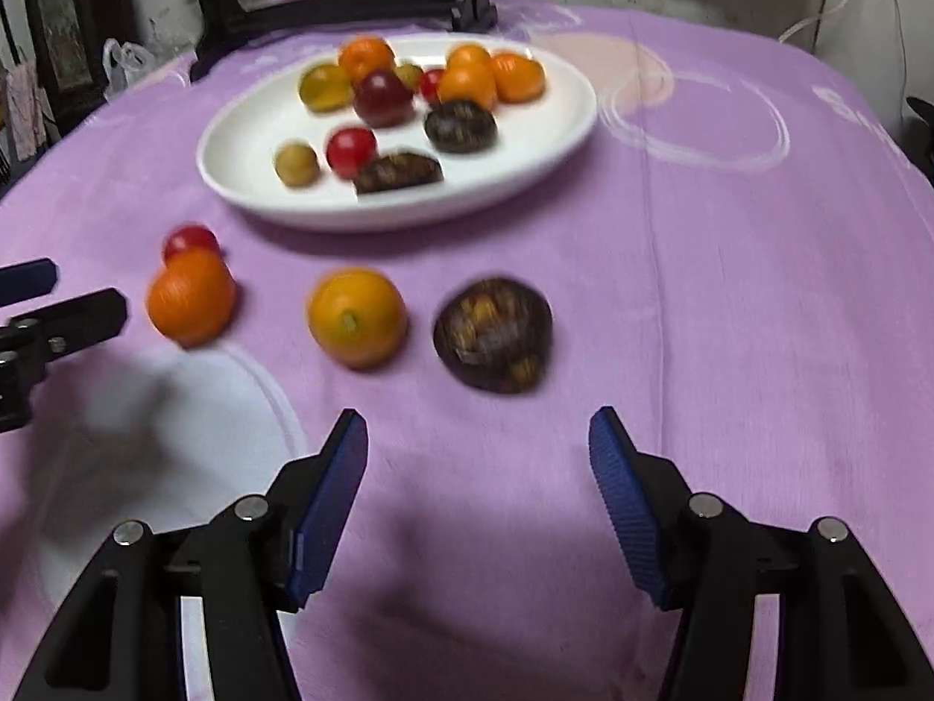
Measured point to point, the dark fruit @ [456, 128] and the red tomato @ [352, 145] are 2.3 inches apart.
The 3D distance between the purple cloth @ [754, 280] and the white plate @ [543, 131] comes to 6.1 inches.
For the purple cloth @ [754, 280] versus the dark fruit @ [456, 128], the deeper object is the dark fruit.
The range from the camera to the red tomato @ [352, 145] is 9.2 inches.
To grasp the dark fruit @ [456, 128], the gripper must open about 1.6 inches.
